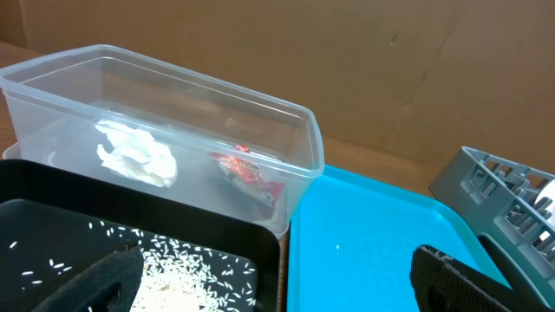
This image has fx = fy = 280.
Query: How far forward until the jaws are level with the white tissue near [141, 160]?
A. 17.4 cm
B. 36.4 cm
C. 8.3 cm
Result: A
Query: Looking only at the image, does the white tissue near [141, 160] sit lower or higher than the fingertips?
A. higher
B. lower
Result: A
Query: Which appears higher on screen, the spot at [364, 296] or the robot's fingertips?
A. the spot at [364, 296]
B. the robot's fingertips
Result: B
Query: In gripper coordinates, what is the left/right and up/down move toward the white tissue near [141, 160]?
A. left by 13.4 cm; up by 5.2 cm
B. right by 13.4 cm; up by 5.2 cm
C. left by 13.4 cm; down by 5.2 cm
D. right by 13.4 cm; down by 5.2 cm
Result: C
